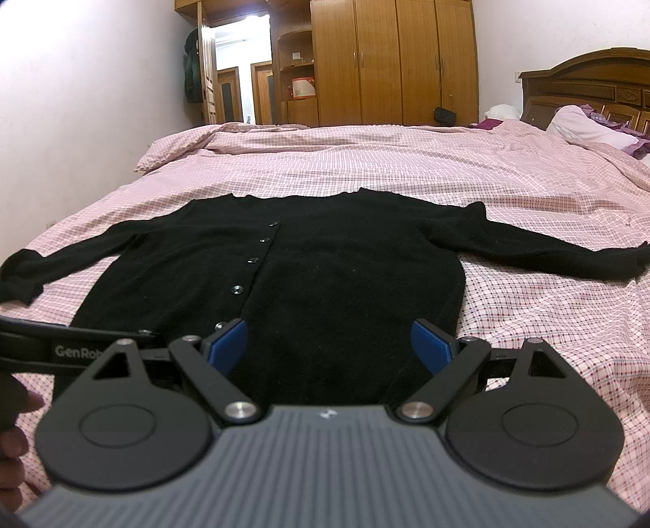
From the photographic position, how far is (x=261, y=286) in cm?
30.1

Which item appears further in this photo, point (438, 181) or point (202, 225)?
point (438, 181)

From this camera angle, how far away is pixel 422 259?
33.2 cm

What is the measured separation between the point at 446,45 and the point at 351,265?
319.8 centimetres

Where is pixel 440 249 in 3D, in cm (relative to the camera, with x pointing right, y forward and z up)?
(13.4, 35.4, 0.5)

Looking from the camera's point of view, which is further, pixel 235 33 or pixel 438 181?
pixel 235 33

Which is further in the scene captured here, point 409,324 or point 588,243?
point 588,243

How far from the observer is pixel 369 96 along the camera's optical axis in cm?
270.5

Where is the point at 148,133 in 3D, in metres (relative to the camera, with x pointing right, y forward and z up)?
(-1.624, 2.162, 1.056)

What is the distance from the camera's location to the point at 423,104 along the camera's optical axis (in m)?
2.72

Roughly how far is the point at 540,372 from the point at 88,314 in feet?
1.29

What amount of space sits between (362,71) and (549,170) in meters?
2.44

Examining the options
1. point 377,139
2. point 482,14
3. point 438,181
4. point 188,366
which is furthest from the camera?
point 482,14

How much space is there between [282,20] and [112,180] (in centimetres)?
247.7

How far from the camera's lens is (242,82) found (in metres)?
3.32

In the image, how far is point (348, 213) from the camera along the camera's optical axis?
464mm

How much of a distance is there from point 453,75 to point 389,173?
2760mm

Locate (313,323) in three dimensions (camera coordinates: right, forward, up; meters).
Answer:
(-0.015, 0.252, -0.060)

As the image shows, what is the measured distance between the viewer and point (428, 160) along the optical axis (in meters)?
0.81

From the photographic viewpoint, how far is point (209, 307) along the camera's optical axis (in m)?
0.28

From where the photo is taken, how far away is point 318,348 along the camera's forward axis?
22.9 centimetres

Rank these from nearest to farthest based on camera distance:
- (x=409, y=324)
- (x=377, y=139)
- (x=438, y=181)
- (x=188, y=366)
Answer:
1. (x=188, y=366)
2. (x=409, y=324)
3. (x=438, y=181)
4. (x=377, y=139)

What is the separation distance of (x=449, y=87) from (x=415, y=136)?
2135 mm
